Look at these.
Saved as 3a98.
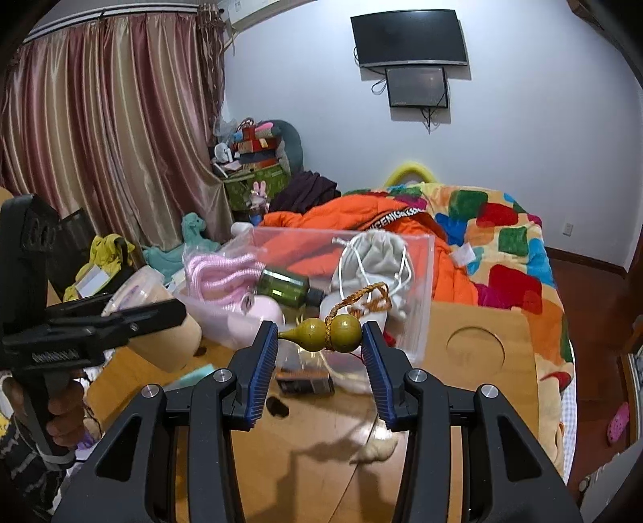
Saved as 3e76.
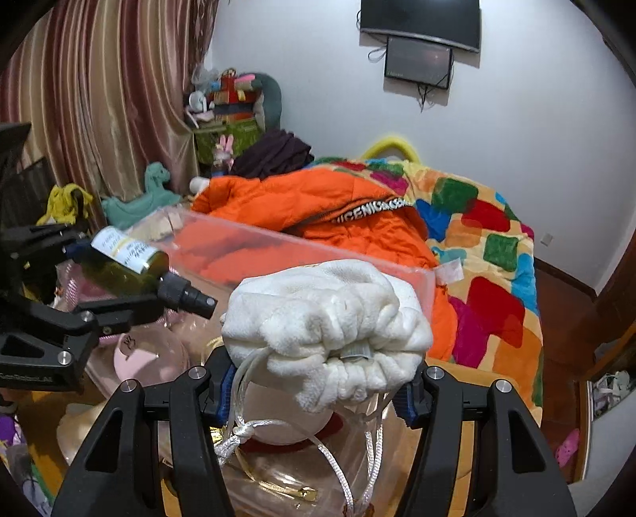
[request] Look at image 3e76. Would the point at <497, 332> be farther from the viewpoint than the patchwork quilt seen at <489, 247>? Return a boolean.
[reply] false
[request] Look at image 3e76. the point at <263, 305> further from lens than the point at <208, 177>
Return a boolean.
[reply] false
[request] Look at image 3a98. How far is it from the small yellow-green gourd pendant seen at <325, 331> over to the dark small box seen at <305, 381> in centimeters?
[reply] approx 10.8 cm
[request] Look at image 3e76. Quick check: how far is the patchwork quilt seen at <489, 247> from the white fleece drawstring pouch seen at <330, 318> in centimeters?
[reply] Roughly 61.8 cm.
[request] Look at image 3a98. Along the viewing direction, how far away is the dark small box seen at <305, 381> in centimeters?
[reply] Approximately 19.6 cm.
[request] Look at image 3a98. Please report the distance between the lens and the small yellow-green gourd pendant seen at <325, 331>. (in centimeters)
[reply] The depth is 11.3 cm.
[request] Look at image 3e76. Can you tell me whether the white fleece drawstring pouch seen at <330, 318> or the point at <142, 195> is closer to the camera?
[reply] The white fleece drawstring pouch seen at <330, 318>, by the look of it.
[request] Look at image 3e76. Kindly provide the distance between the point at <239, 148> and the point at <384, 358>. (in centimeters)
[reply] Around 169.1 cm, point to point.
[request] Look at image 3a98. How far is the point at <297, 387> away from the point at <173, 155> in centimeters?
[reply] It's about 199.4 cm.
